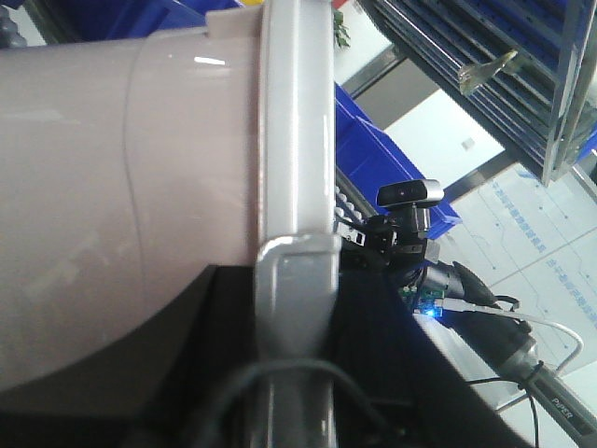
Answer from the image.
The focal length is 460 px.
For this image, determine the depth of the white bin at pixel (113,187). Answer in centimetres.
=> About 11.5 cm.
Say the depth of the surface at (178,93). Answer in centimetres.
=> About 11.4 cm.
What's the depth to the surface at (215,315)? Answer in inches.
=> About 3.5 in.
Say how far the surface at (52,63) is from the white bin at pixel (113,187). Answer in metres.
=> About 0.043 m.
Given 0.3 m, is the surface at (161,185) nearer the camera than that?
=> Yes.
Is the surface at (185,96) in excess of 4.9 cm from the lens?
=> Yes.
